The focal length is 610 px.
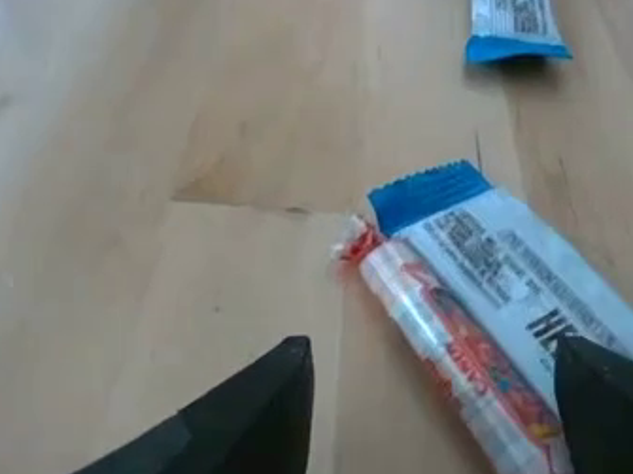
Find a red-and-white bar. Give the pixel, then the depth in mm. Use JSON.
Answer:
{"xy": [461, 363], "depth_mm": 112}

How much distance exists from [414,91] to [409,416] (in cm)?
10.6

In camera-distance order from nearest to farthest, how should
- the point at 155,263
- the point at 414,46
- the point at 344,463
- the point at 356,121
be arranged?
the point at 344,463 → the point at 155,263 → the point at 356,121 → the point at 414,46

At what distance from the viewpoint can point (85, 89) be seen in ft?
0.592

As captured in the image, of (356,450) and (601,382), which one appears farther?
(356,450)

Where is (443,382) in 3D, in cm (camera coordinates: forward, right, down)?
(11.3, 2.4, 2.7)

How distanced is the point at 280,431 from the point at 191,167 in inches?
3.63

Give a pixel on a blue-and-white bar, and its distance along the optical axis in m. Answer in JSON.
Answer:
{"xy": [530, 287], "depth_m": 0.123}

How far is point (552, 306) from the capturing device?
0.394ft

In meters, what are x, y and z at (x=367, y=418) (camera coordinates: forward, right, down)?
(0.113, 0.010, 0.034)

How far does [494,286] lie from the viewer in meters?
0.124

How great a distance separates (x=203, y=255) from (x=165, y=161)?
0.034 meters

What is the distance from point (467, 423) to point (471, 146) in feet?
0.279

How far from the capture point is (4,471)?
107mm

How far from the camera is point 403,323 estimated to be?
12.0 cm

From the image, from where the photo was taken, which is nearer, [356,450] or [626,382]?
[626,382]

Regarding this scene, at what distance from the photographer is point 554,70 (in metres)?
0.195

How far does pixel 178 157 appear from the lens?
162mm

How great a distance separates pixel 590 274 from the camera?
4.92 inches
